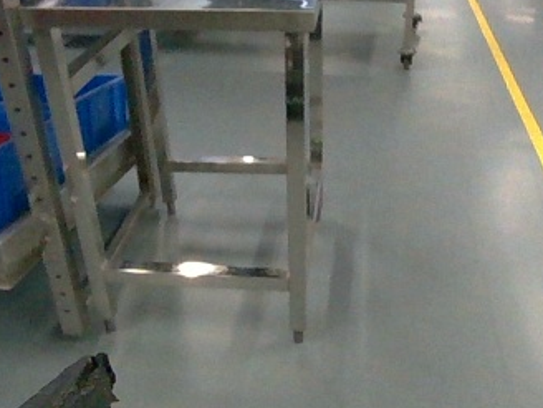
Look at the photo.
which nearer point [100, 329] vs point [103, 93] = point [100, 329]
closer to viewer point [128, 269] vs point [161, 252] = point [128, 269]
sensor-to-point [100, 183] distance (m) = 1.81
